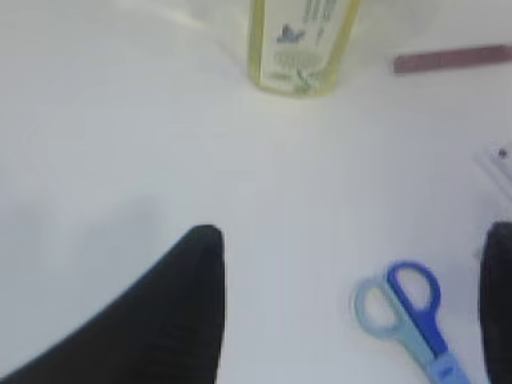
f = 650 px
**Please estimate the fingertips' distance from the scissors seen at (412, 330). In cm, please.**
It measures 26.4 centimetres.

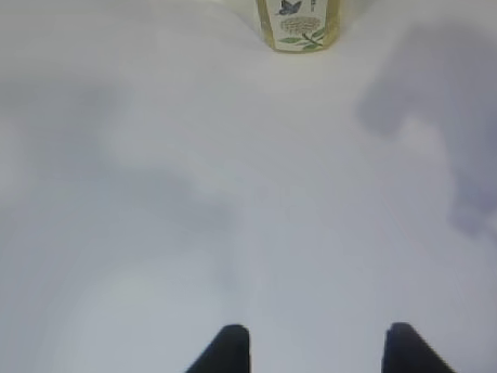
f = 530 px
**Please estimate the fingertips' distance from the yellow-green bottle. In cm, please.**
It measures 29.6 centimetres.

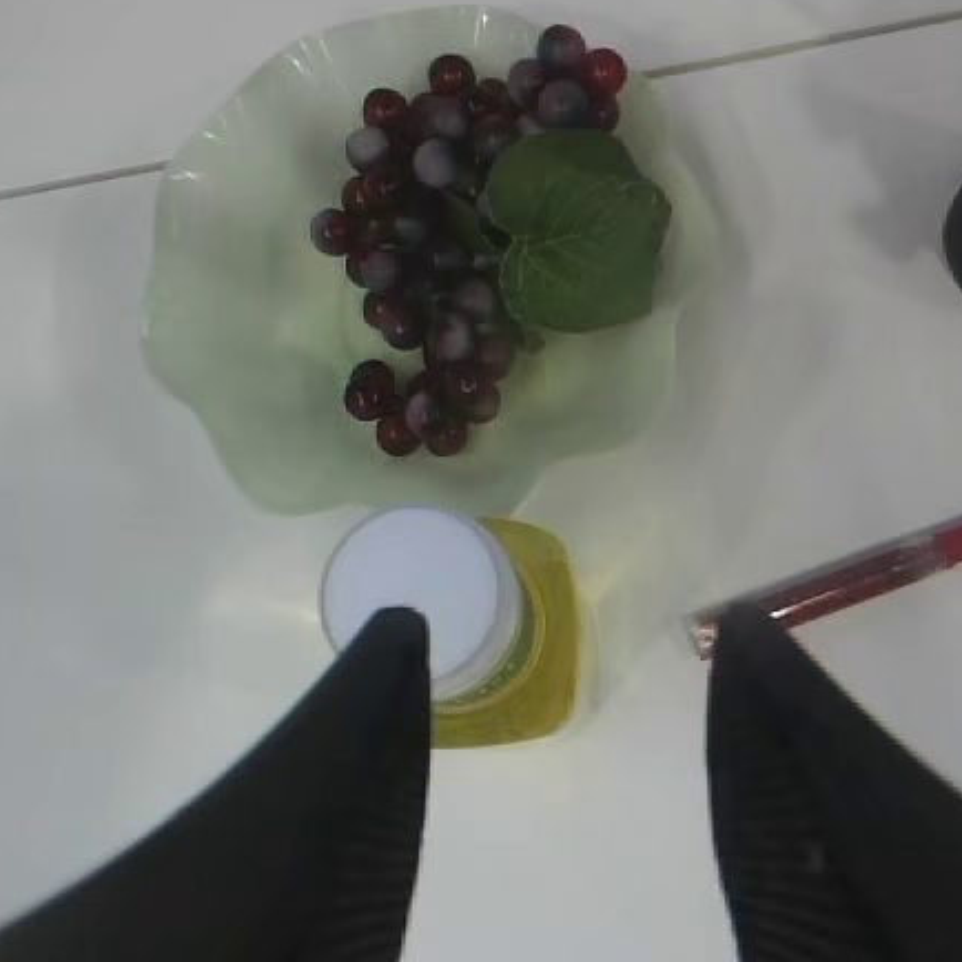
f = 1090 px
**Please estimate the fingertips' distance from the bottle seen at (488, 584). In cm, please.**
It measures 10.5 centimetres.

